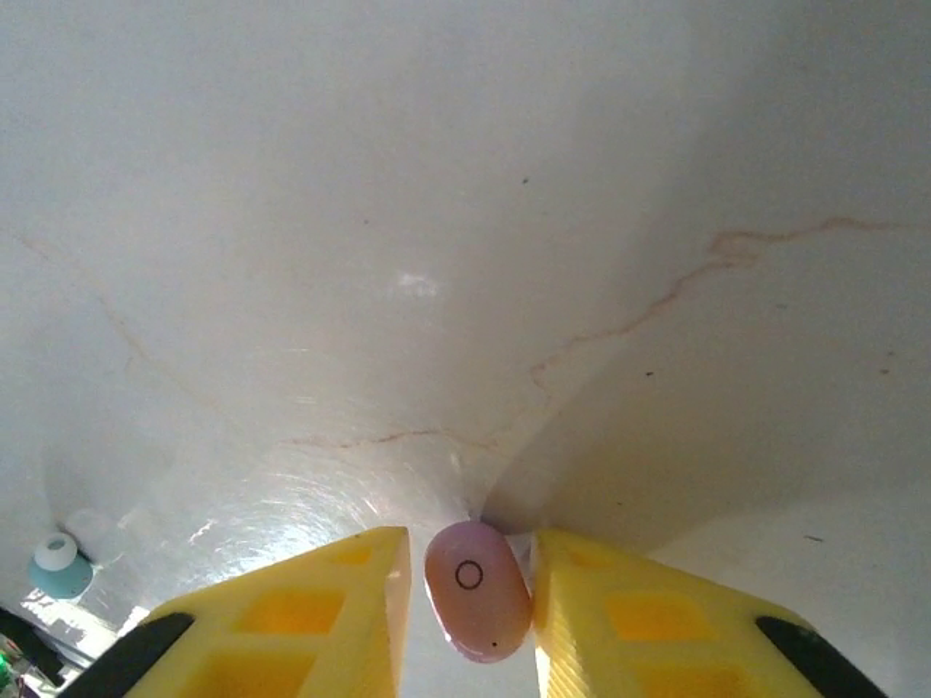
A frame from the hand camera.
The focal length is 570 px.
Side to side, the width of the teal earbud at (58, 566) is about 2 cm.
The span of the pink earbud at (473, 592) along its longest direction is 2 cm.
